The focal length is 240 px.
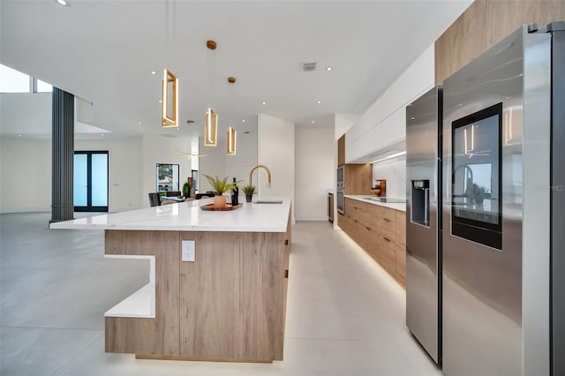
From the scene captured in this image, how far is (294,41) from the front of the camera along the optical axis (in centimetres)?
322

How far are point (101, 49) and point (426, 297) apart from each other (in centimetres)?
480

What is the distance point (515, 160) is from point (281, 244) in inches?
45.6

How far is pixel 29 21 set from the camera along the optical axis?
2920mm

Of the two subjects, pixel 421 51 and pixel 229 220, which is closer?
pixel 229 220

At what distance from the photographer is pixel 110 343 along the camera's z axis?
1.51 m

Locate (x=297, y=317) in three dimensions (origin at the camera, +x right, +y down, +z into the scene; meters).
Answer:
(0.13, 1.10, 2.06)

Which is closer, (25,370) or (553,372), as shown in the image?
(553,372)

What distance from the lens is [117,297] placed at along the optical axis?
2.42m

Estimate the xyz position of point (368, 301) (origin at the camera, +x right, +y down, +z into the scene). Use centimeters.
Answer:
(83, 110, 235)

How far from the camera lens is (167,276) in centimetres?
149

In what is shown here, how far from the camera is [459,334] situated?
1280 mm

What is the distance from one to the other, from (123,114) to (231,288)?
7.20m

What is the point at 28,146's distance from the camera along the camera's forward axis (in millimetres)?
9266

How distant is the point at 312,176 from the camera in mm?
7762

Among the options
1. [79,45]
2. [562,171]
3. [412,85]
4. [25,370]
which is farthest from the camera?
[79,45]

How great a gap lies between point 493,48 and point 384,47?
263 cm

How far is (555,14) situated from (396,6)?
5.92 feet

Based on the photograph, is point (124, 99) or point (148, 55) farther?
point (124, 99)

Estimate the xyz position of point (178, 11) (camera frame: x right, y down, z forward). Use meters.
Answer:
(-1.13, -1.91, 2.64)

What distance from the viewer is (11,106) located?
8227 mm

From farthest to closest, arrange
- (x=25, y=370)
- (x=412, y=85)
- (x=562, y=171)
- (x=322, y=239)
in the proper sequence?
(x=322, y=239) > (x=412, y=85) > (x=25, y=370) > (x=562, y=171)

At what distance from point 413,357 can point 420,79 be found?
2.37 metres
